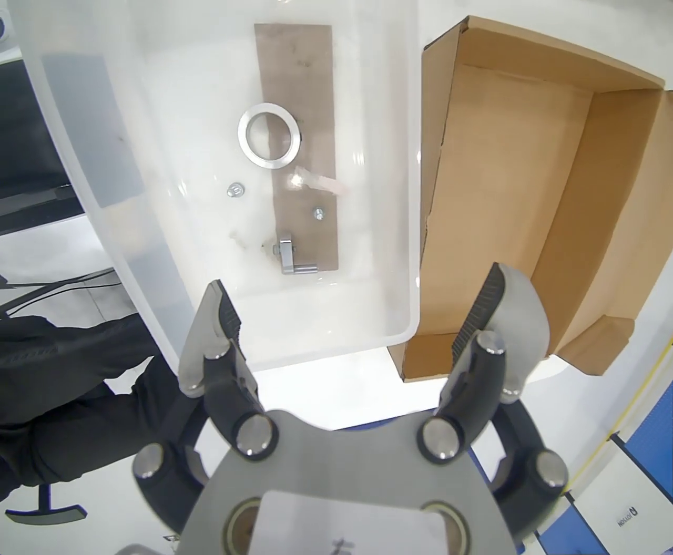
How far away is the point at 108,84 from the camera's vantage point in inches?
6.73

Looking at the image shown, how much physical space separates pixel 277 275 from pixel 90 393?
0.782 m

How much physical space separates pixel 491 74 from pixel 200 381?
0.302m

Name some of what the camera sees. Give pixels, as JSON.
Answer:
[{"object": "clear bin", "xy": [326, 345]}]

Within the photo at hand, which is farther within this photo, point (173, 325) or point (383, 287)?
point (383, 287)

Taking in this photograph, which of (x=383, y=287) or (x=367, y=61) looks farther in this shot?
(x=383, y=287)

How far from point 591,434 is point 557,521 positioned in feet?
6.555

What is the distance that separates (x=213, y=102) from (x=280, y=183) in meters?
0.082

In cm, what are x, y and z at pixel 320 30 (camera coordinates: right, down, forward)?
(-2.1, -18.3, 18.7)

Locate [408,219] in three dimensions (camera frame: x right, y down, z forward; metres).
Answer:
(0.045, -0.033, 0.181)

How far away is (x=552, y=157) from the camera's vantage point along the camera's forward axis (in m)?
0.265

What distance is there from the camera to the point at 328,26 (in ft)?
0.613

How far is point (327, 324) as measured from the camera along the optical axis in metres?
0.311

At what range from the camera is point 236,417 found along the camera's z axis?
0.217 ft

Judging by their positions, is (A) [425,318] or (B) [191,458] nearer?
(B) [191,458]

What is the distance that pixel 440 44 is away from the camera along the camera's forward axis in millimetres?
172

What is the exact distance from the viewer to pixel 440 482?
0.168 ft

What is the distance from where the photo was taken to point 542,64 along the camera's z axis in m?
0.191
